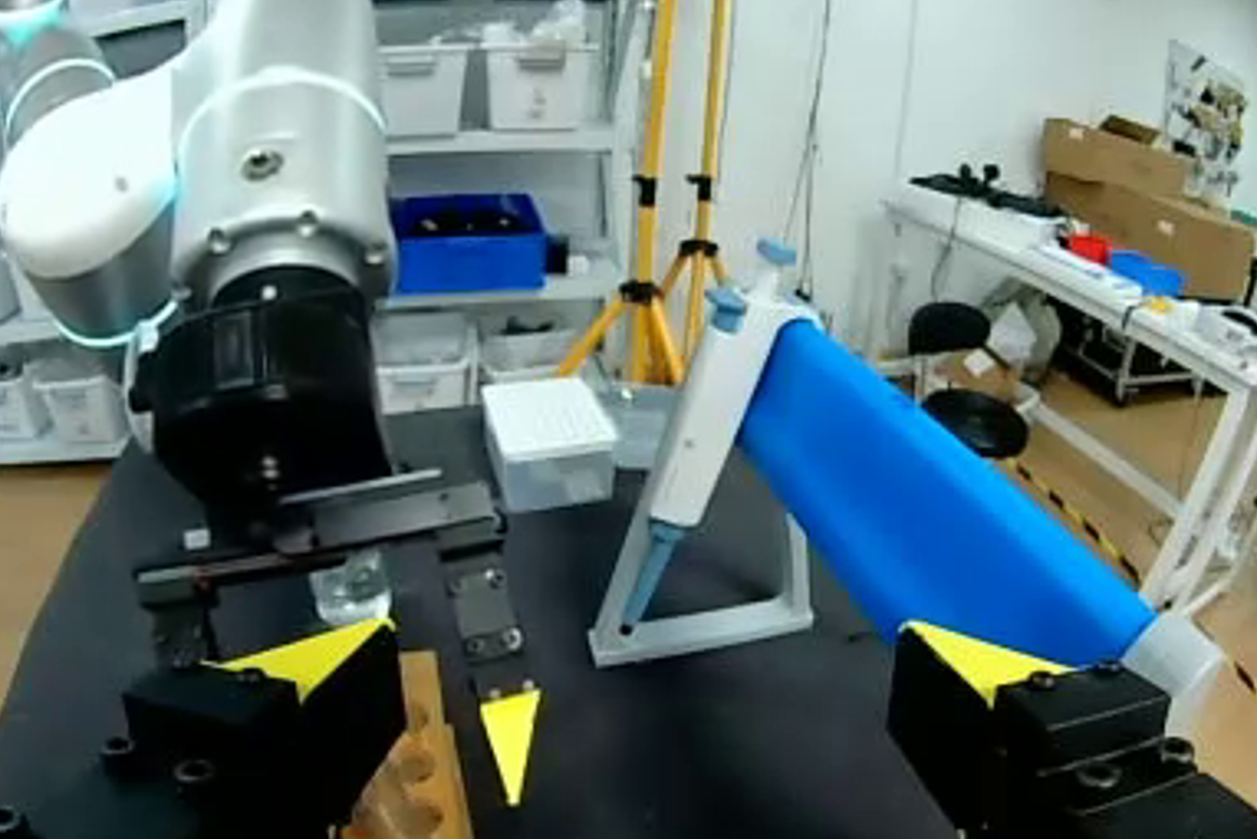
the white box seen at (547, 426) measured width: 4.3 inches
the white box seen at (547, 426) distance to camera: 24.4 inches
